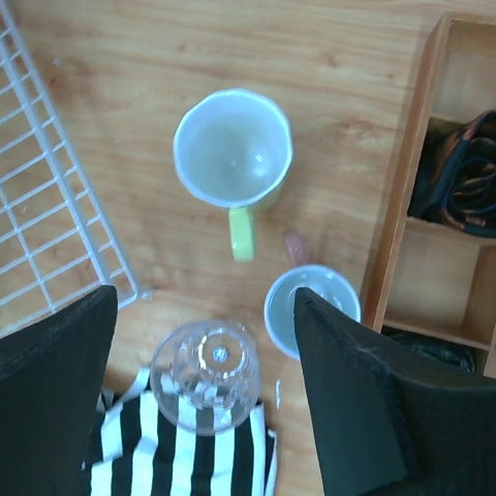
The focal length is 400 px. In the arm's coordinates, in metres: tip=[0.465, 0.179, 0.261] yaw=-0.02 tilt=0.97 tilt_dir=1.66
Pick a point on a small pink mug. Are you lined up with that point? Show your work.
Small pink mug: pixel (283, 309)
Spot straight below the gripper: (251, 289)
Error right in the picture ≈ 0.030 m
Error up in the picture ≈ -0.013 m
Picture right, in the arm's axes = (cos(yaw), sin(yaw)) = (cos(-0.02), sin(-0.02)) = (1.000, -0.020)
Picture up, in the arm's axes = (-sin(yaw), cos(yaw)) = (0.020, 1.000)
Move = error right × picture right + error up × picture up = 0.030 × (1.000, -0.020) + (-0.013) × (0.020, 1.000) = (0.030, -0.014) m
New position = tip + move = (0.465, 0.179) + (0.030, -0.014) = (0.495, 0.165) m
Length of the move = √(0.030² + (-0.014)²) = 0.033 m
Lined up (within 0.02 m)? 0.033 ≥ 0.02, so no
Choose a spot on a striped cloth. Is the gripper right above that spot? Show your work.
Striped cloth: pixel (173, 455)
Spot straight below the gripper: (251, 289)
Error right in the picture ≈ -0.073 m
Error up in the picture ≈ -0.155 m
Picture right, in the arm's axes = (cos(yaw), sin(yaw)) = (cos(-0.02), sin(-0.02)) = (1.000, -0.020)
Picture up, in the arm's axes = (-sin(yaw), cos(yaw)) = (0.020, 1.000)
Move = error right × picture right + error up × picture up = -0.073 × (1.000, -0.020) + (-0.155) × (0.020, 1.000) = (-0.076, -0.154) m
New position = tip + move = (0.465, 0.179) + (-0.076, -0.154) = (0.389, 0.025) m
Length of the move = √((-0.076)² + (-0.154)²) = 0.172 m
Lined up (within 0.02 m)? 0.172 ≥ 0.02, so no
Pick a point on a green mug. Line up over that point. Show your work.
Green mug: pixel (233, 151)
Spot straight below the gripper: (251, 289)
Error right in the picture ≈ -0.015 m
Error up in the picture ≈ 0.126 m
Picture right, in the arm's axes = (cos(yaw), sin(yaw)) = (cos(-0.02), sin(-0.02)) = (1.000, -0.020)
Picture up, in the arm's axes = (-sin(yaw), cos(yaw)) = (0.020, 1.000)
Move = error right × picture right + error up × picture up = -0.015 × (1.000, -0.020) + 0.126 × (0.020, 1.000) = (-0.012, 0.126) m
New position = tip + move = (0.465, 0.179) + (-0.012, 0.126) = (0.453, 0.305) m
Length of the move = √((-0.012)² + 0.126²) = 0.127 m
Lined up before the move (within 0.02 m)? 0.127 ≥ 0.02, so no
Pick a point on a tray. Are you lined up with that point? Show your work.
Tray: pixel (410, 175)
Spot straight below the gripper: (251, 289)
Error right in the picture ≈ 0.132 m
Error up in the picture ≈ 0.093 m
Picture right, in the arm's axes = (cos(yaw), sin(yaw)) = (cos(-0.02), sin(-0.02)) = (1.000, -0.020)
Picture up, in the arm's axes = (-sin(yaw), cos(yaw)) = (0.020, 1.000)
Move = error right × picture right + error up × picture up = 0.132 × (1.000, -0.020) + 0.093 × (0.020, 1.000) = (0.134, 0.090) m
New position = tip + move = (0.465, 0.179) + (0.134, 0.090) = (0.599, 0.269) m
Length of the move = √(0.134² + 0.090²) = 0.161 m
Lined up (within 0.02 m)? 0.161 ≥ 0.02, so no
